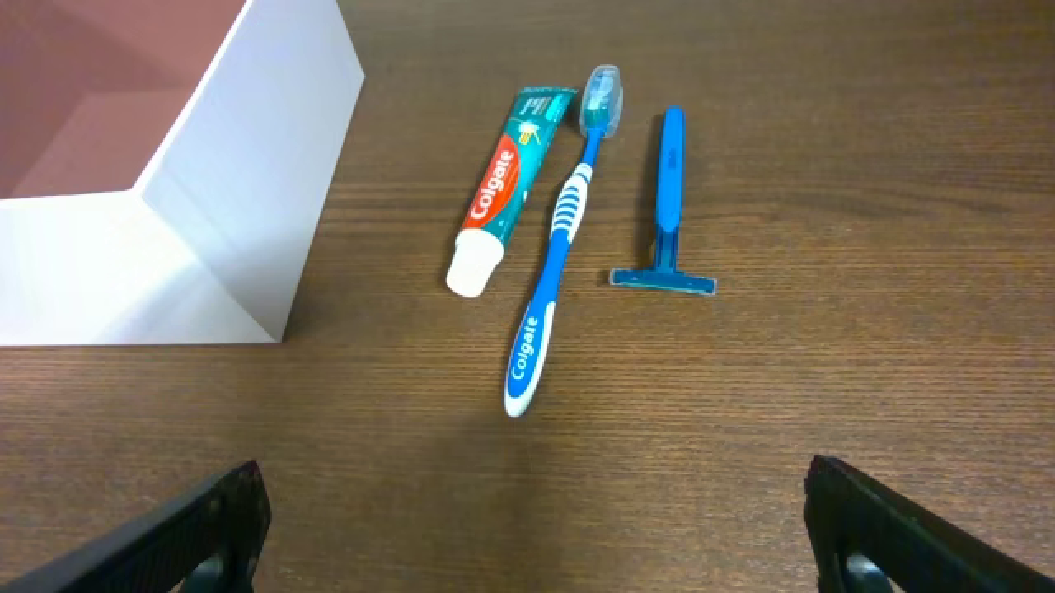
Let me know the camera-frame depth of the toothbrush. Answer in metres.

The toothbrush sits about 0.270 m away.

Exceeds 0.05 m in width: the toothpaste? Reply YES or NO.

NO

